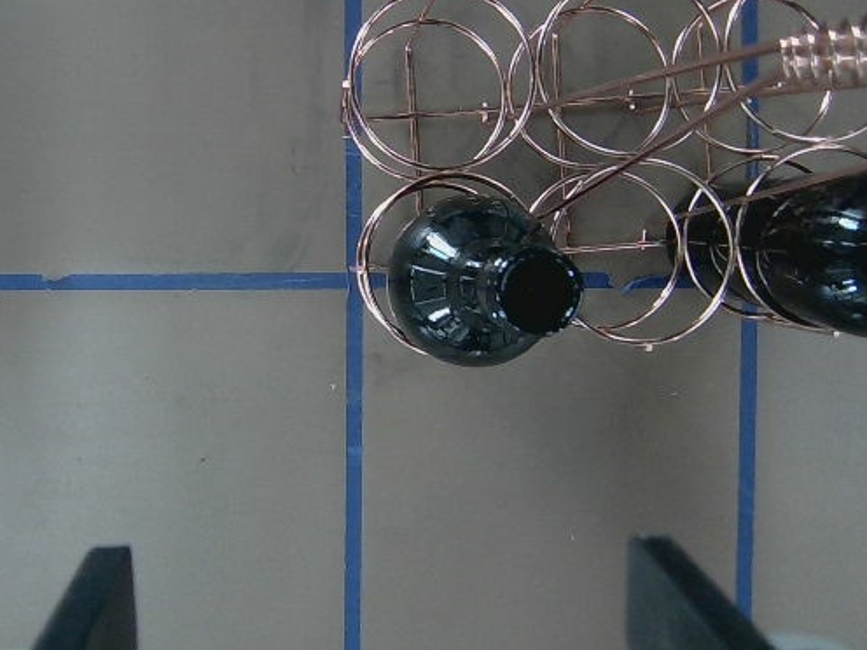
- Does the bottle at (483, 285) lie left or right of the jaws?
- Right.
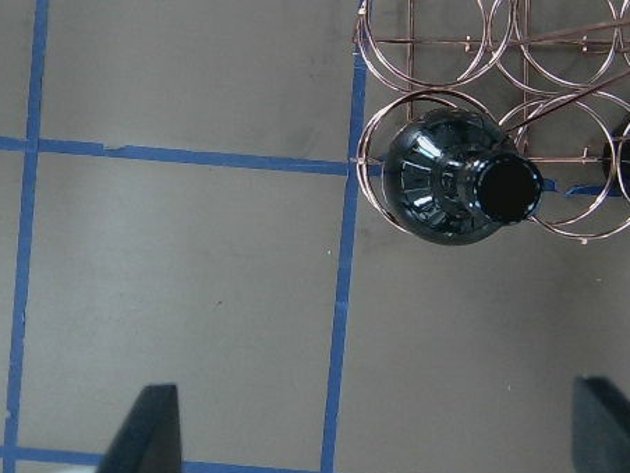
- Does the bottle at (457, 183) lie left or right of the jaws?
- Right.
